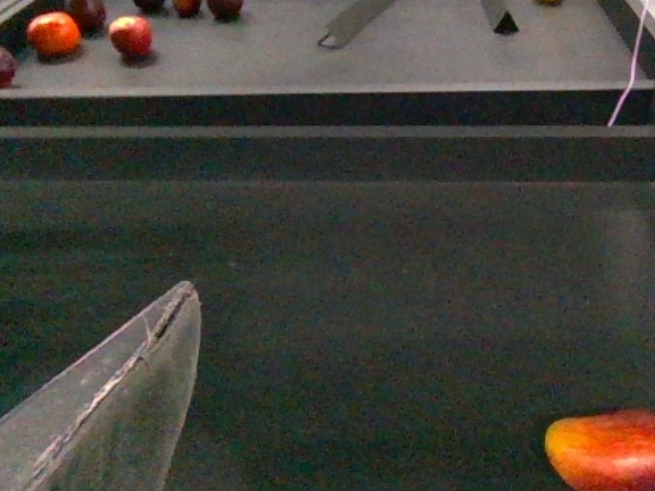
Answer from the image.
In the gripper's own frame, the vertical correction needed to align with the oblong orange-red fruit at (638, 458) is 34.1 cm down.
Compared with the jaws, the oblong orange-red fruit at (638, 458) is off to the right.
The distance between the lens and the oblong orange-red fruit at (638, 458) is 45.5 cm.
